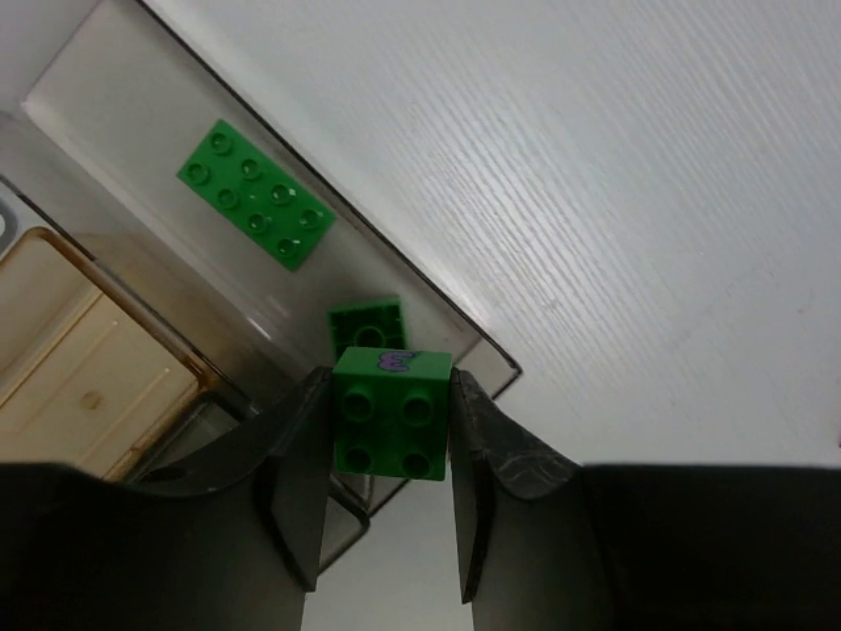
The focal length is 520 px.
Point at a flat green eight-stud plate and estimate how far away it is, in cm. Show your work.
Pixel: (256, 196)
Endpoints: (197, 146), (317, 245)
Apparent span = √((317 - 197)² + (245 - 146)²) = 156 px
Actual span ≈ 6.5 cm
Distance from the camera = focal length × actual span / apparent span = 520 × 6.5 / 156 = 21.7 cm
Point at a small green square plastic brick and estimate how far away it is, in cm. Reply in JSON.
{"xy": [392, 387], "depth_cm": 13.6}
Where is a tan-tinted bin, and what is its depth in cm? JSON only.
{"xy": [66, 347], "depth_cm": 24.2}
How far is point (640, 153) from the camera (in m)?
0.230
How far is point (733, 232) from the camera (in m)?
0.236
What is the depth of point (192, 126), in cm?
22.6
